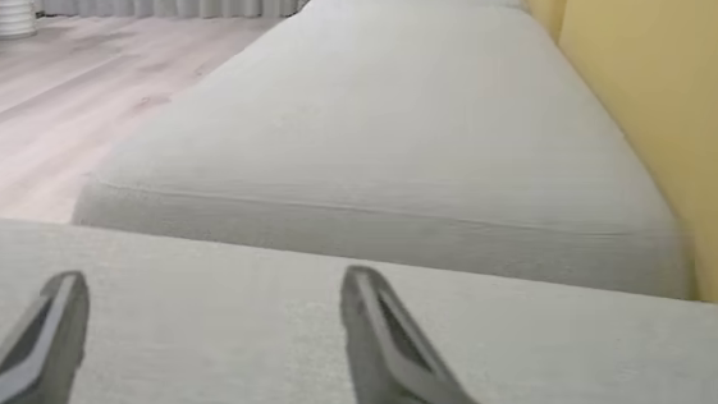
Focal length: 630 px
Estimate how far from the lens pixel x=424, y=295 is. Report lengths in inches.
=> 14.2 inches
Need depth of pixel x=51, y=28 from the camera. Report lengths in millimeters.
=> 3380 millimeters
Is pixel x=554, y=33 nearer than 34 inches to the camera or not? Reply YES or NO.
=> NO
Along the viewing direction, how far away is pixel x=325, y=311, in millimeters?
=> 330 millimeters
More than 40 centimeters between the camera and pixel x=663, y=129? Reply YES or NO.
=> YES
